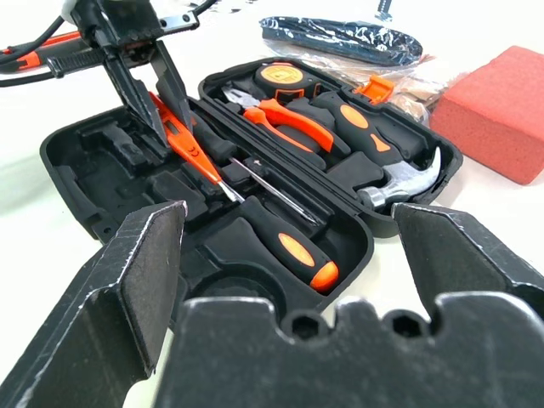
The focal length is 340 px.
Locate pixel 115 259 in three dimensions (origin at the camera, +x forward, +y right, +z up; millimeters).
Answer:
(63, -29, -11)

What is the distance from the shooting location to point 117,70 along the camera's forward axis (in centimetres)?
23.1

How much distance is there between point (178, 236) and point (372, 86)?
0.327m

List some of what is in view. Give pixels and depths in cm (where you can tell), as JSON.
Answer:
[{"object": "utility knife", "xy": [37, 52]}, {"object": "orange-handled pliers", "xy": [293, 123], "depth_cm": 30.6}, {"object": "hammer", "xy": [399, 178], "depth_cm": 27.1}]

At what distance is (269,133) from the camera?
0.284m

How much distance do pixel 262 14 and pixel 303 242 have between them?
432 mm

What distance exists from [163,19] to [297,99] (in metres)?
0.144

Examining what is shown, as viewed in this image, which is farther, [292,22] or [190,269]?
[292,22]

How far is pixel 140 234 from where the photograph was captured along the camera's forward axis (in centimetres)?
7.0

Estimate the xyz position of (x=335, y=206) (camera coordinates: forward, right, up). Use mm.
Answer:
(237, 45, -4)

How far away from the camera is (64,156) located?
0.260 m

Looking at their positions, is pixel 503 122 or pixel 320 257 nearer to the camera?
pixel 320 257

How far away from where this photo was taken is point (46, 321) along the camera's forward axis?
0.176 ft

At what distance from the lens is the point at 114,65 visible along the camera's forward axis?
0.752 ft

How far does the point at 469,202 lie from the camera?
0.298 meters

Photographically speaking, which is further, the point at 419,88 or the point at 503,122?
the point at 419,88

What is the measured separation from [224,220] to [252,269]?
0.151 feet

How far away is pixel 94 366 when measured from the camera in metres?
0.056
